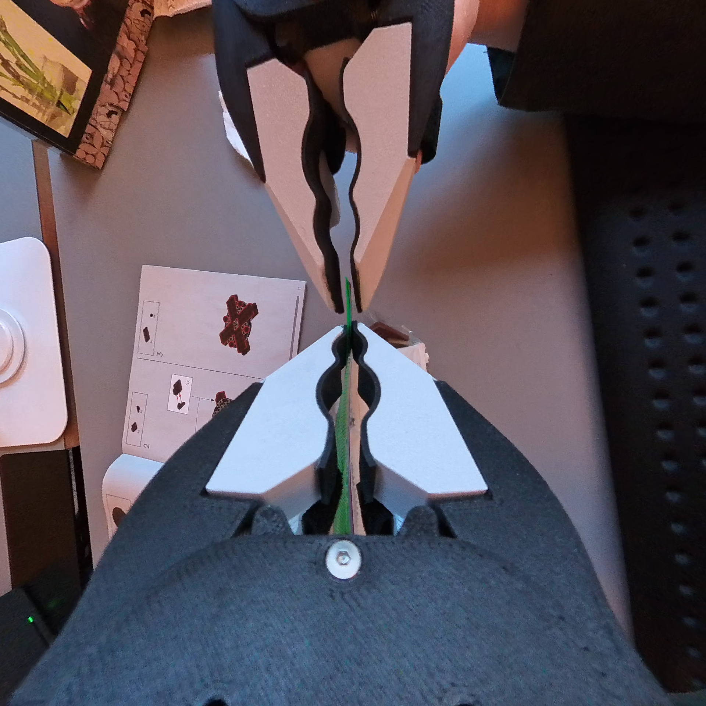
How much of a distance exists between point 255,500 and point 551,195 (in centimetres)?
29.4

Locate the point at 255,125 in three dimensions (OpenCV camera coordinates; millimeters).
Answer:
(-41, -94, 123)

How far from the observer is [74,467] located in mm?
326

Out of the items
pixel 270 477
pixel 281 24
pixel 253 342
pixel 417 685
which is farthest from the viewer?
pixel 253 342

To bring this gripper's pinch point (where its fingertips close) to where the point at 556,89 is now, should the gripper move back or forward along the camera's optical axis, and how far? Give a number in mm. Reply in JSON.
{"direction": "forward", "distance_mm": 34}

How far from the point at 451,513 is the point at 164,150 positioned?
1.297 ft

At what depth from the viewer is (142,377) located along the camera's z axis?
30.5 centimetres

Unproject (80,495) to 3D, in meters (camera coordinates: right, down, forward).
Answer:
(-0.300, 0.157, 0.326)

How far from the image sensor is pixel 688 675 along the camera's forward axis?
0.20 metres

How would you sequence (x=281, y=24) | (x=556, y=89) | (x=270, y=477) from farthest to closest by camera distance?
(x=556, y=89) > (x=281, y=24) > (x=270, y=477)

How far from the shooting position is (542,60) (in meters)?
0.17

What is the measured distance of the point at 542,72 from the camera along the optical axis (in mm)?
178

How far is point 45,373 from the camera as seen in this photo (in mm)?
322

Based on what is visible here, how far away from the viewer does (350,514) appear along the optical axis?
0.18 m

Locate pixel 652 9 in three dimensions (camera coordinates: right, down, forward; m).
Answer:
(0.152, -0.175, 0.150)

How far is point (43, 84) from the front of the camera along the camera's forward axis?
247 millimetres

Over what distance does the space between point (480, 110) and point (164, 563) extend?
335mm

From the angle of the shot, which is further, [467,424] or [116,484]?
[116,484]

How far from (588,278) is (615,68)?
0.412 ft

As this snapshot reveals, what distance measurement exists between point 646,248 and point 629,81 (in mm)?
102

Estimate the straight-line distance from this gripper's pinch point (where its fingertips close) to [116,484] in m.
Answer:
0.30

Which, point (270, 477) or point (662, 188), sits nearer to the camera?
point (270, 477)

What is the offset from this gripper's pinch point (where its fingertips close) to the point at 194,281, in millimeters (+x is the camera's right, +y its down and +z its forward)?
(-156, -56, 140)

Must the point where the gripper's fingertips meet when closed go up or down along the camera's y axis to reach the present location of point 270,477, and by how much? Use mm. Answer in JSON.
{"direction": "down", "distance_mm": 43}

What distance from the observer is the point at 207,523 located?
0.194 feet

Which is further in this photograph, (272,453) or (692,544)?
(692,544)

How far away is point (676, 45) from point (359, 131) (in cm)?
19.6
